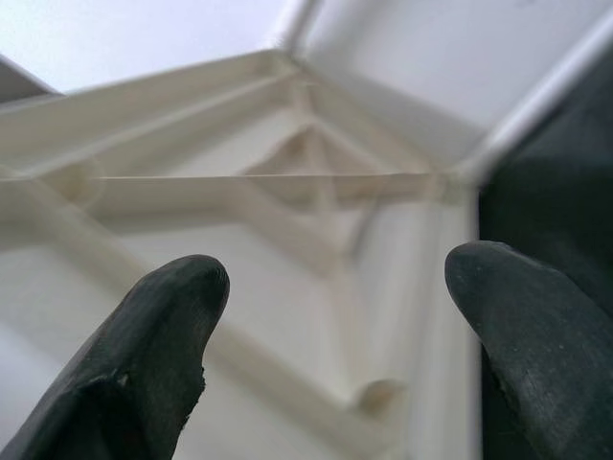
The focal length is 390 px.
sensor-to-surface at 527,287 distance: 7.2 cm
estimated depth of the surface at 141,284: 7.6 cm
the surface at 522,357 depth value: 7.0 cm
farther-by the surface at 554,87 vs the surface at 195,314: 43.3 cm
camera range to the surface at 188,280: 8.0 cm
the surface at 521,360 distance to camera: 7.0 cm
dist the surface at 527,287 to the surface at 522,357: 1.3 cm
